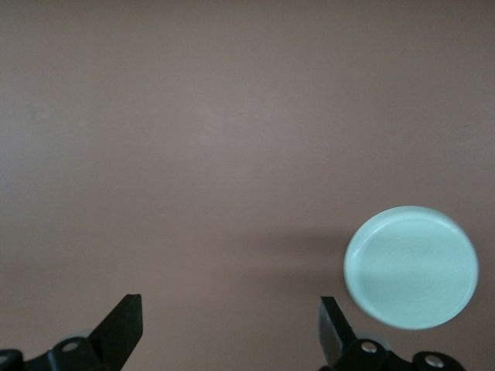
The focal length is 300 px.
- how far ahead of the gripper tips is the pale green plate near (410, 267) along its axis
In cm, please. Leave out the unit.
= 24.7
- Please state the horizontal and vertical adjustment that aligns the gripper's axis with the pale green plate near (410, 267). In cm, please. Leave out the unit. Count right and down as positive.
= [23.4, 6.9]
